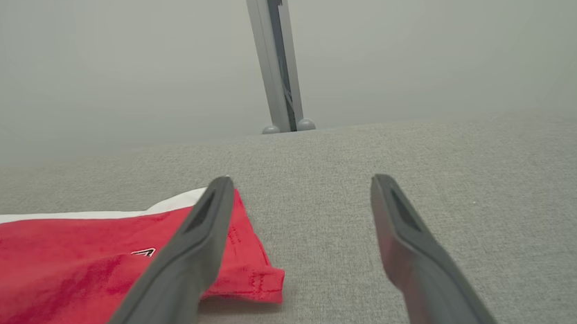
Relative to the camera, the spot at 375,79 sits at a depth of 0.66 metres.
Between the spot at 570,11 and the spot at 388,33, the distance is 0.31 metres.
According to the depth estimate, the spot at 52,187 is 0.37 metres from the camera.
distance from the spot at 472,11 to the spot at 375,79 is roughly 0.20 metres
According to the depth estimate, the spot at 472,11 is 0.58 metres from the camera.
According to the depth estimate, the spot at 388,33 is 0.61 metres from the camera.
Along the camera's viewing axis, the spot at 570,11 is 0.56 metres out.
